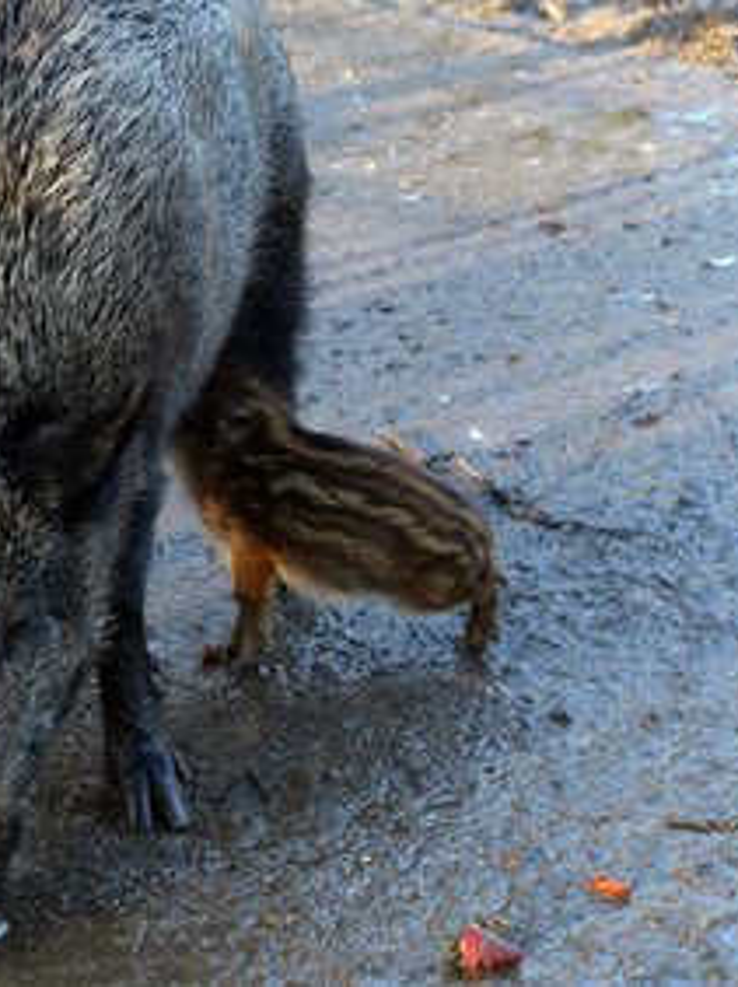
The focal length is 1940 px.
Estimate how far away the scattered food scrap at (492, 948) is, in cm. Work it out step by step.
Edges: (453, 951), (522, 951)
True span: about 13.5 cm
Span in the image = 522 - 453 = 69 px
Distance from the camera = focal length * true span / span in the image = 1940 * 13.5 / 69 = 379.6 cm
